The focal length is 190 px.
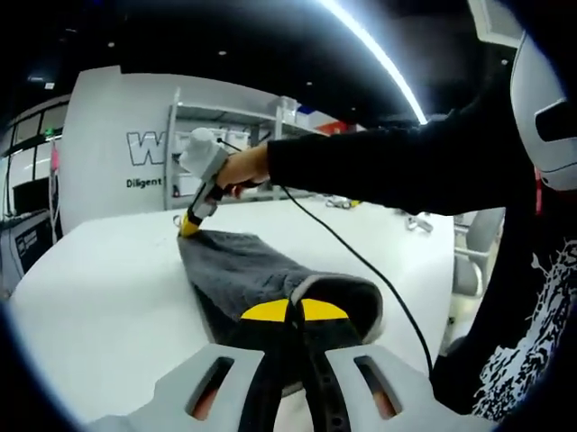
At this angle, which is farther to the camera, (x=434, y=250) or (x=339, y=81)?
(x=339, y=81)

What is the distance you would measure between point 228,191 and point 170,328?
0.245 metres

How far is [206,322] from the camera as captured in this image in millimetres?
190

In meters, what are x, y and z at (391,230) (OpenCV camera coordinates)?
(0.380, 0.058, 0.660)

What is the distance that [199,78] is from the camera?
2086 millimetres

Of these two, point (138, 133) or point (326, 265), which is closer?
point (326, 265)

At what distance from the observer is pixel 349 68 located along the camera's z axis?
2.341m

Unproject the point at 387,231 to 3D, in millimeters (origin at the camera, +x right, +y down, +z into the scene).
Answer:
(353, 60, 647)

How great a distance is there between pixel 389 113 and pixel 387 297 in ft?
16.929

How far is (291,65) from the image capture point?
229.6cm

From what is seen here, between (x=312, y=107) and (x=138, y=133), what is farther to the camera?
(x=312, y=107)

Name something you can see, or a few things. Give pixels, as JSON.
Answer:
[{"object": "dark grey towel", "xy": [243, 274]}, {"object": "white table", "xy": [98, 287]}]

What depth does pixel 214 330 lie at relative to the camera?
17.7 centimetres

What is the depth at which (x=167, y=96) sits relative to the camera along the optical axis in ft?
6.078

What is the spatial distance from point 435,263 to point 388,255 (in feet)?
0.418

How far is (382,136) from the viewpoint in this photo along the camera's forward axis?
0.729 feet

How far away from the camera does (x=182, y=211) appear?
0.947m

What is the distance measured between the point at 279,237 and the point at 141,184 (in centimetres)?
239.1
